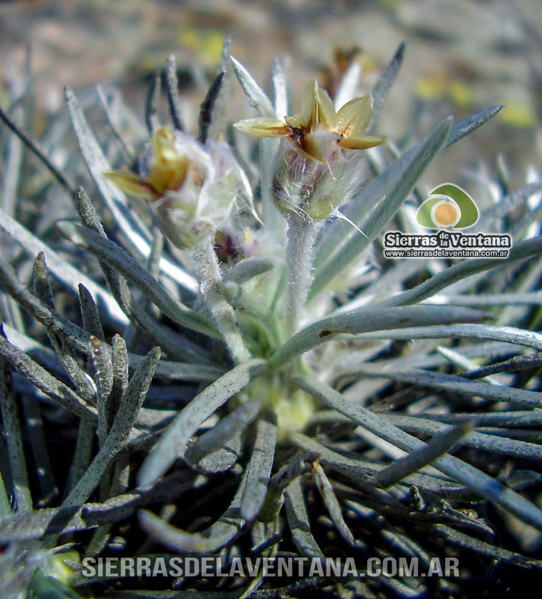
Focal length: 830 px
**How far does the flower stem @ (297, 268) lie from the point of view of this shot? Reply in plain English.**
Along the camera's viewing axis, the flower stem @ (297, 268) is 6.9 centimeters out.

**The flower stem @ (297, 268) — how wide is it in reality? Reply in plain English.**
The flower stem @ (297, 268) is roughly 0.2 centimeters across.

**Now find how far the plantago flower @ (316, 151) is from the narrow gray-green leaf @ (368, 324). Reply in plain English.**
From the narrow gray-green leaf @ (368, 324) to the plantago flower @ (316, 151) it is 1.3 centimeters.

